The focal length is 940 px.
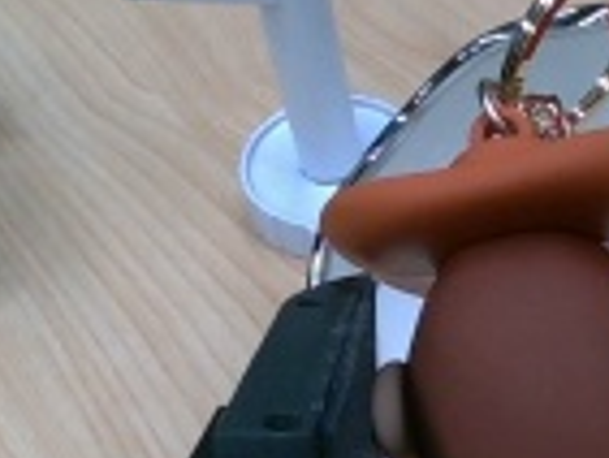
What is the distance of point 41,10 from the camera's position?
410mm

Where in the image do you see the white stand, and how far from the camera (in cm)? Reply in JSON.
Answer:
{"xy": [282, 2], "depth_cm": 25.1}

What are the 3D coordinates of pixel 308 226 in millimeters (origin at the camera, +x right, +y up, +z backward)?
(2, 0, -289)

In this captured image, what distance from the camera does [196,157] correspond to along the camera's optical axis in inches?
13.30

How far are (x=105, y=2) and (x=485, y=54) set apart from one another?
9.81 inches

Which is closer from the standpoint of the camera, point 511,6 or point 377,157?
point 377,157

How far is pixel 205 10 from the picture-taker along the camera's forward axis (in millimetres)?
391

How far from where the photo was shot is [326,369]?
83 millimetres

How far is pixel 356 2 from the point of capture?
37.7cm

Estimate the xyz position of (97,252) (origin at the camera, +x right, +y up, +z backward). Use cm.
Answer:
(-6.5, -0.8, -31.8)

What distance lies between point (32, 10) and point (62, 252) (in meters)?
0.133

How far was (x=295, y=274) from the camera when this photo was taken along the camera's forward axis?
295 mm

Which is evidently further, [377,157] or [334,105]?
[334,105]

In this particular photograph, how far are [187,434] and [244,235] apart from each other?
71mm

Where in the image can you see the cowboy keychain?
[550, 434]

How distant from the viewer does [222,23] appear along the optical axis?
38.3cm

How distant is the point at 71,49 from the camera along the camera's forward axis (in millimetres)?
389

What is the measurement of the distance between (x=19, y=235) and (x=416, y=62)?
0.149m

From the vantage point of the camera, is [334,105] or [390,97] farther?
[390,97]
